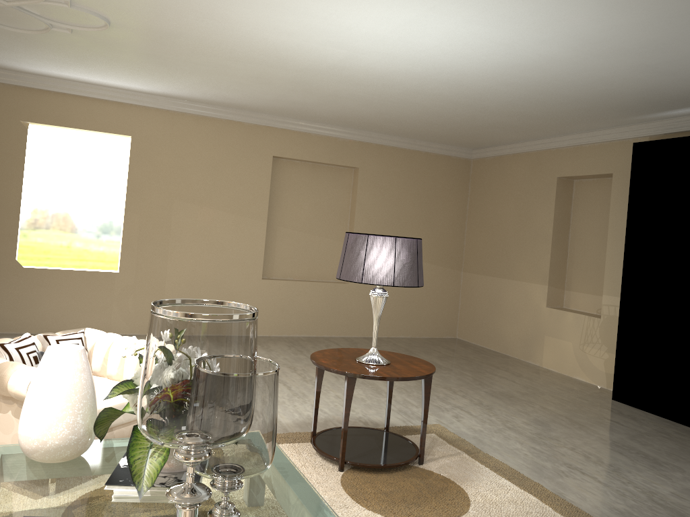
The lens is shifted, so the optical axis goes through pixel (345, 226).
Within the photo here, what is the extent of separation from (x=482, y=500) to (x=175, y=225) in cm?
423

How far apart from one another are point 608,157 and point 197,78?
376cm

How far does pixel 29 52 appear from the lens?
466cm

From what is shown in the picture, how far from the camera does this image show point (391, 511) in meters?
2.56

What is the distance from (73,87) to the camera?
220 inches

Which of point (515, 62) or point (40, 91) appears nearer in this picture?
point (515, 62)

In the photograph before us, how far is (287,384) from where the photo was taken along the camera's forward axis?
453 centimetres

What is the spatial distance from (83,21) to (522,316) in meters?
4.96

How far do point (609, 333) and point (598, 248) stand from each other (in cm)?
90

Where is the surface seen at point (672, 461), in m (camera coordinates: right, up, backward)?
(1.95, -1.40, -3.55)

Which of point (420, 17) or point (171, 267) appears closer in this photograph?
point (420, 17)

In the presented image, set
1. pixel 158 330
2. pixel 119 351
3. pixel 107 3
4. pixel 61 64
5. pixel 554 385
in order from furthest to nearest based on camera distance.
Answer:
1. pixel 554 385
2. pixel 61 64
3. pixel 107 3
4. pixel 119 351
5. pixel 158 330

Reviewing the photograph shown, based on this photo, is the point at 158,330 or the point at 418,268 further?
the point at 418,268

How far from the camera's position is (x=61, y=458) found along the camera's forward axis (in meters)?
2.00

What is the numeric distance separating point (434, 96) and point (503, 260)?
2.58 metres

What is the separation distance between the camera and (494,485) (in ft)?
9.60

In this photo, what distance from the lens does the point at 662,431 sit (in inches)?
163

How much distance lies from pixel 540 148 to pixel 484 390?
2750mm

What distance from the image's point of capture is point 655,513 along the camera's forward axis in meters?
2.80

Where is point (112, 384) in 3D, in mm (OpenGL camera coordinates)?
(-1125, -765, -2883)

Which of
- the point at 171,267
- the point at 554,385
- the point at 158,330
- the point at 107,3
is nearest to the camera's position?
the point at 158,330

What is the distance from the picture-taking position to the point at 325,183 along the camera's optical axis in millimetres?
6826

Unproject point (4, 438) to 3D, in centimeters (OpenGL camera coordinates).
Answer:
(-134, -84, -235)
